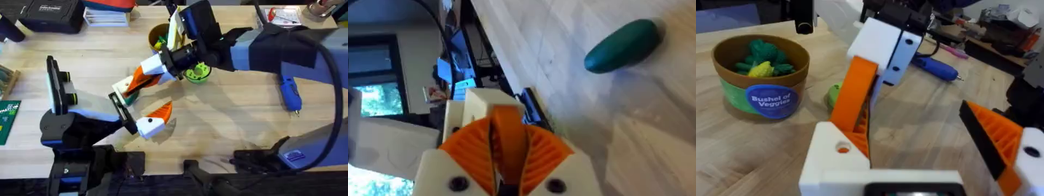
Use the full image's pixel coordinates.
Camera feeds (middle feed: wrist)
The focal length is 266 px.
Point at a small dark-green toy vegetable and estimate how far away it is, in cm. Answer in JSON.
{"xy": [623, 46], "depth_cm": 24.1}
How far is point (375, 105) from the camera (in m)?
3.76
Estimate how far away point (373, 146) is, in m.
0.28
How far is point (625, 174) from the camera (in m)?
0.30
